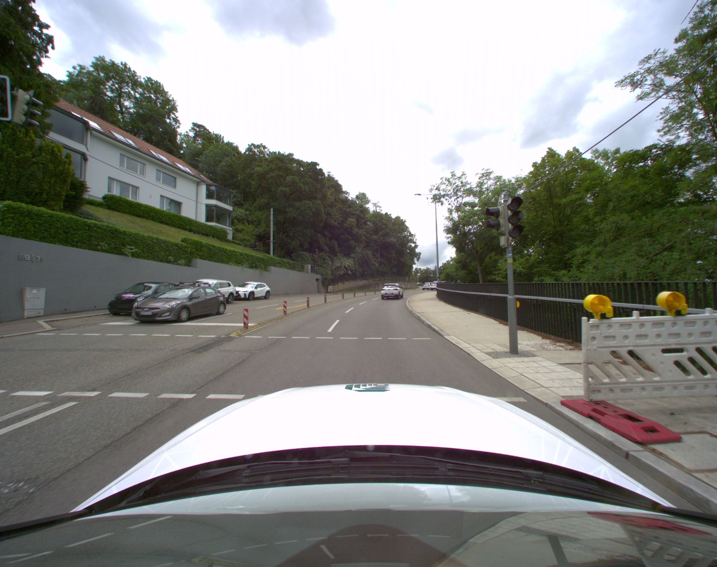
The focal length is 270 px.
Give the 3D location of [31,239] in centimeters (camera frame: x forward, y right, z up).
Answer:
(1116, -1384, 176)

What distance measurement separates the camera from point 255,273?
2757 centimetres

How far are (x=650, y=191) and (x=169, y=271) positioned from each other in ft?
81.7

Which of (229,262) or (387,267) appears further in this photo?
(387,267)

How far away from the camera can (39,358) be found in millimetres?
5477

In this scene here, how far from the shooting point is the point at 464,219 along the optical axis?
18.2 m

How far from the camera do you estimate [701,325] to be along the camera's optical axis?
3181mm

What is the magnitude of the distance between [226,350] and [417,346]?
4534 millimetres

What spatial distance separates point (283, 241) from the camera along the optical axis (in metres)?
41.1

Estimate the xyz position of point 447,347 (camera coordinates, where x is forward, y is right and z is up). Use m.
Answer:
(6.48, 2.02, -1.56)

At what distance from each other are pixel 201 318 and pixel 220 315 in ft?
3.87

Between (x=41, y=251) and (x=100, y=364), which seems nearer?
(x=100, y=364)

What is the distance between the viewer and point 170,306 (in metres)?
10.5

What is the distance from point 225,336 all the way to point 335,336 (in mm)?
3272

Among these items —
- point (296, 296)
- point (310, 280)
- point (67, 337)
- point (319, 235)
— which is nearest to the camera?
point (67, 337)

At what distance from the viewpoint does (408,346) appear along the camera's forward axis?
6.65m

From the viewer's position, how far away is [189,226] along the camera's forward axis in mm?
30051

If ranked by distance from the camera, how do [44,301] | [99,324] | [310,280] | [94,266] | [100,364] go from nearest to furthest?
[100,364] → [99,324] → [44,301] → [94,266] → [310,280]

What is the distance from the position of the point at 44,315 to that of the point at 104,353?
28.9 ft

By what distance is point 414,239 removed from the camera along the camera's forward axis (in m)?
68.7

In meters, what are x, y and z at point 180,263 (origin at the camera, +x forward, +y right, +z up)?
(18.96, -12.91, 1.30)

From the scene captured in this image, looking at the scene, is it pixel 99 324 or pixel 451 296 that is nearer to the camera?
pixel 99 324

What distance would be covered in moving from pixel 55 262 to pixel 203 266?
30.7 ft
